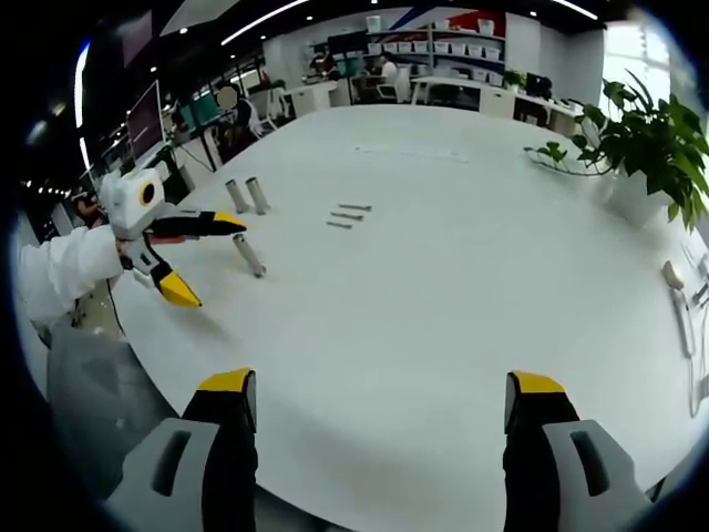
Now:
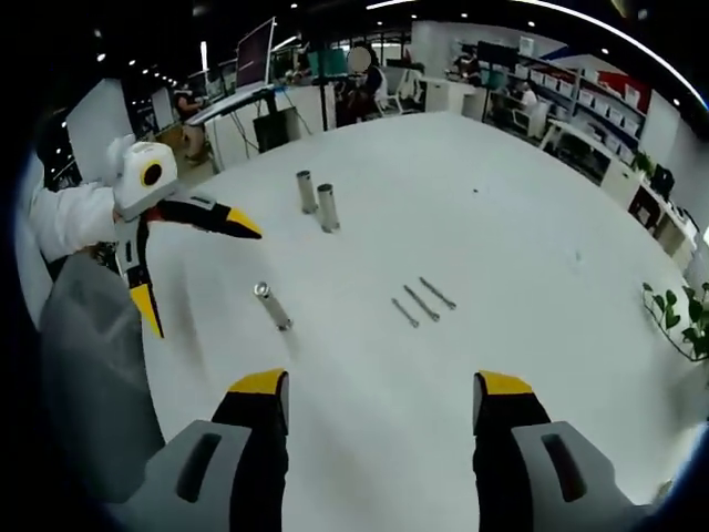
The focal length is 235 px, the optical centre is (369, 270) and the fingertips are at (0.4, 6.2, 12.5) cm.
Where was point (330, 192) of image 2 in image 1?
[255, 182]
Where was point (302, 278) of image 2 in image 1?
[259, 244]
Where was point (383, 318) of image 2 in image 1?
[324, 236]
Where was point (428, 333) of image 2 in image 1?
[360, 231]
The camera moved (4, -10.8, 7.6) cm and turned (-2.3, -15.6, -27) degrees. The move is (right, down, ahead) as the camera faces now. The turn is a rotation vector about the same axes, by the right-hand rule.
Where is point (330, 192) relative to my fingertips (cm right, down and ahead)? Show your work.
In image 1: (255, 182)
Lens distortion: too large to triangulate
Estimated depth ≈ 26.6 cm
Right of the camera ≈ -4.6 cm
Down from the camera ≈ -9.3 cm
From the fingertips = (right, down, depth) - fingertips = (-4.6, -9.3, 26.6) - (0.4, 6.2, 12.5) = (-5.0, -15.5, 14.1) cm
If I closed now, would that point be between the fingertips? no
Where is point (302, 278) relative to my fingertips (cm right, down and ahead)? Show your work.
In image 1: (259, 244)
Lens distortion: too large to triangulate
Estimated depth ≈ 26.0 cm
Right of the camera ≈ -7.6 cm
Down from the camera ≈ 0.9 cm
From the fingertips = (right, down, depth) - fingertips = (-7.6, 0.9, 26.0) - (0.4, 6.2, 12.5) = (-8.0, -5.3, 13.5) cm
If I closed now, would that point be between the fingertips? no
